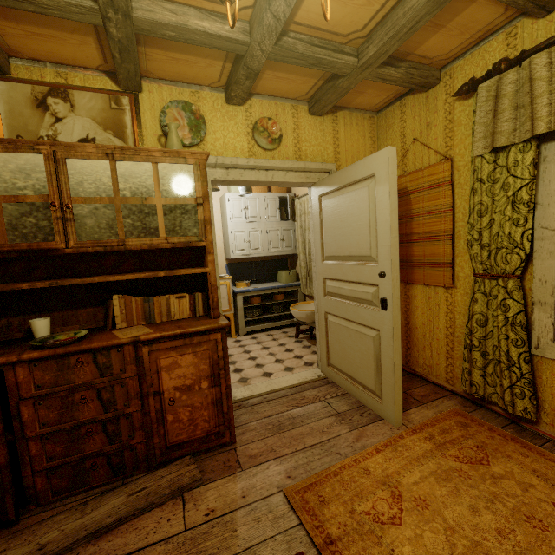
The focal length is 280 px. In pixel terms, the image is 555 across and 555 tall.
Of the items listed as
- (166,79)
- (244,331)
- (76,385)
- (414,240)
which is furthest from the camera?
(244,331)

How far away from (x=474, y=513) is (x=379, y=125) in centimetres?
340

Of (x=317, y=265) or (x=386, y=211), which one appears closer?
(x=386, y=211)

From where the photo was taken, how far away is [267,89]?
2.56 m

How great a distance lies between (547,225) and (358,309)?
4.53ft

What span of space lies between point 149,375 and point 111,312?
1.91ft

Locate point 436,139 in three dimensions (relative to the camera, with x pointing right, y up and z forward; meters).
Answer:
(1.44, 1.25, 2.51)

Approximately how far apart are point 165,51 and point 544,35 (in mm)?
2523

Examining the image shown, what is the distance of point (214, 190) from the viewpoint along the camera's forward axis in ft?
12.1

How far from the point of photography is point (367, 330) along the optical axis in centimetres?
237

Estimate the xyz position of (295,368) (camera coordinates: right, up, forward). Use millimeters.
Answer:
(218, -1111, 3402)

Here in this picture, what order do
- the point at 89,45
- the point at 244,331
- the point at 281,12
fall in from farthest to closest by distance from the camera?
the point at 244,331, the point at 89,45, the point at 281,12

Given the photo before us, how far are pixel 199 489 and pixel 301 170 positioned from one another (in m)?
2.73

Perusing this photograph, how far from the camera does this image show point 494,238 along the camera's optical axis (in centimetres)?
206

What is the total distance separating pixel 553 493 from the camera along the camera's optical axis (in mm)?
1536

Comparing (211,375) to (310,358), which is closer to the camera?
(211,375)

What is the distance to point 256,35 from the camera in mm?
1745

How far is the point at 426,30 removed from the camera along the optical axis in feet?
6.45

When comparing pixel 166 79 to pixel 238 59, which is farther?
pixel 166 79

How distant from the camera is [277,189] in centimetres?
514

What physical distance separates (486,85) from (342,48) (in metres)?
1.05

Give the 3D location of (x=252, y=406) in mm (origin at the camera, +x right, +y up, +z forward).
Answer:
(-234, -1221, 2631)

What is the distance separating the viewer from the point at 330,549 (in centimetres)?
133
